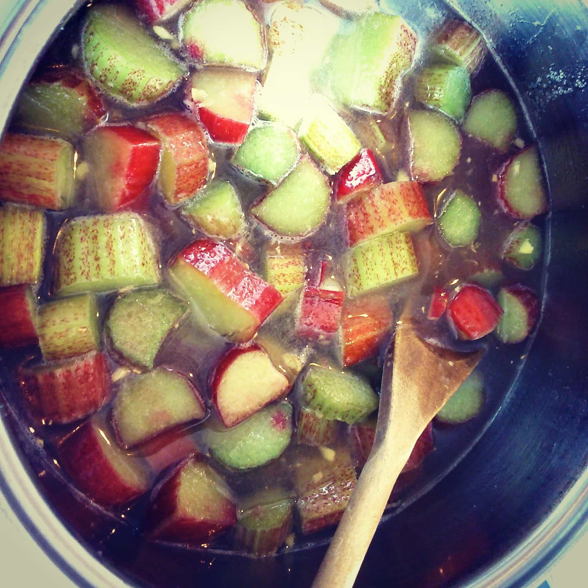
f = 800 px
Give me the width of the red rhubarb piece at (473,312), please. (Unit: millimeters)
~19 millimeters.

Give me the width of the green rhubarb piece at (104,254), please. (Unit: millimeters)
~33 millimeters.

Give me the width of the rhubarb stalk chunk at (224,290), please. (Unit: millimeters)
~22 millimeters.

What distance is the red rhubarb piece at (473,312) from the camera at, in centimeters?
~29.7 centimeters.

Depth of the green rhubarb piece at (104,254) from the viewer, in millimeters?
~258 millimeters.

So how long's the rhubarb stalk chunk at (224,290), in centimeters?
~3.6 centimeters.

